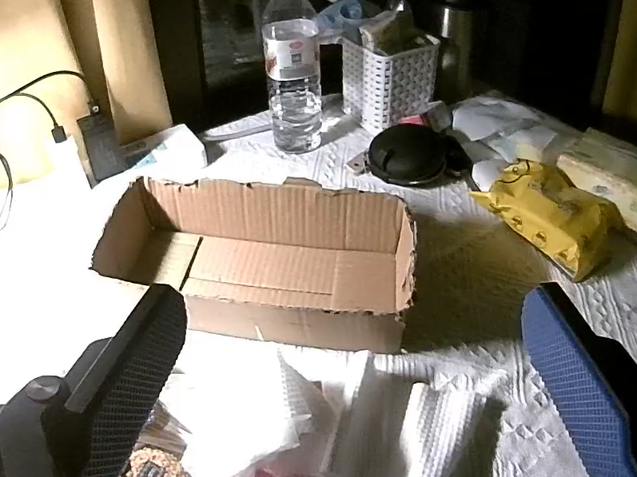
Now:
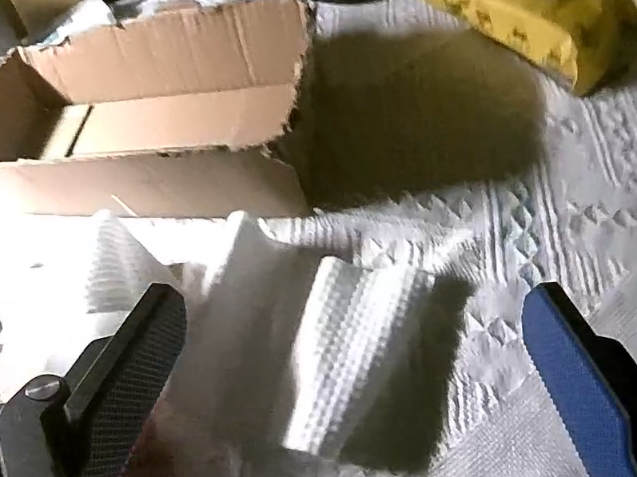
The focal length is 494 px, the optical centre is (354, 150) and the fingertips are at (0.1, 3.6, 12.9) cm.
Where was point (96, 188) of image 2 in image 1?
[247, 321]
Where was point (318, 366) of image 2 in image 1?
[422, 449]
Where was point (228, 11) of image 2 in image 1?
[343, 196]
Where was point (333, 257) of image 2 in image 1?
[422, 383]
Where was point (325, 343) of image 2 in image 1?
[424, 436]
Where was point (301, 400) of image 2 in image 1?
[413, 469]
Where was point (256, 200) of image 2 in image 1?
[370, 343]
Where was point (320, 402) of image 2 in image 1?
[426, 470]
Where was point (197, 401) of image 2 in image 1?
[340, 472]
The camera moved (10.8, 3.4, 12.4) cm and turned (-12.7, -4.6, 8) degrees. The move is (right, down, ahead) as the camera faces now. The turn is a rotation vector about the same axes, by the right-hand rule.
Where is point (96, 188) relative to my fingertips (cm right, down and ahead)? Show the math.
In image 1: (247, 321)
Lens distortion: too large to triangulate
Estimated depth ≈ 25.3 cm
Right of the camera ≈ -14.7 cm
Down from the camera ≈ 2.1 cm
Offset = (right, down, depth) - fingertips = (-14.7, 2.1, 25.3) - (0.1, 3.6, 12.9) = (-14.8, -1.5, 12.4) cm
Between the fingers? no
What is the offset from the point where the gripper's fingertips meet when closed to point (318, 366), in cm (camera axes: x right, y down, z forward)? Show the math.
In image 1: (422, 449)
Lens distortion: too large to triangulate
Estimated depth ≈ 19.2 cm
Right of the camera ≈ -1.5 cm
Down from the camera ≈ 9.0 cm
Offset = (right, down, depth) - fingertips = (-1.5, 9.0, 19.2) - (0.1, 3.6, 12.9) = (-1.6, 5.4, 6.3) cm
Between the fingers? no
